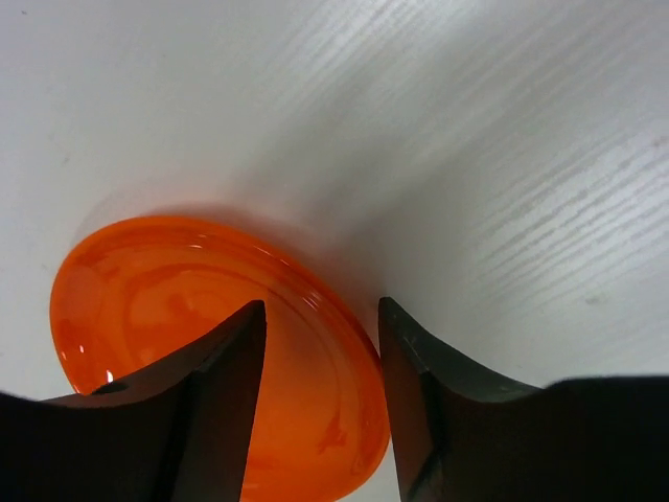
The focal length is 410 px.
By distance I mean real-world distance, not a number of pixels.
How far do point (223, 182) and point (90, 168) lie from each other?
0.056 meters

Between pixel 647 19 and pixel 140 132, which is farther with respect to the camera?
pixel 140 132

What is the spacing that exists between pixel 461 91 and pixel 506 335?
83 mm

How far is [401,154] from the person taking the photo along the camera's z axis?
0.125 meters

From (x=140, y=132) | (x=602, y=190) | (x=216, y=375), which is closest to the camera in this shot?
(x=216, y=375)

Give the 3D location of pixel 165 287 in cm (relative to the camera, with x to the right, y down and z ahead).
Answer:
(-6.6, 1.3, 15.9)

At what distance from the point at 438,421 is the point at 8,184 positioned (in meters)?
0.195

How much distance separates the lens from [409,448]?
3.34 inches

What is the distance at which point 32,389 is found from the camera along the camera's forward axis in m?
0.236

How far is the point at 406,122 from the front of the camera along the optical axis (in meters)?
0.121

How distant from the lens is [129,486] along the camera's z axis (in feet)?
0.187

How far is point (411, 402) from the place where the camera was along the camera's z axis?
82mm

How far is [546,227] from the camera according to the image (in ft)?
0.406

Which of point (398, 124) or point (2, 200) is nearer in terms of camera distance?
point (398, 124)

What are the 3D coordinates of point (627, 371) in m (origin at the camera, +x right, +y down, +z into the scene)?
(0.098, 0.040, 0.137)

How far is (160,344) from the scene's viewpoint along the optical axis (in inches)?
6.82

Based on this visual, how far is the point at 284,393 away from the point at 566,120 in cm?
14.1
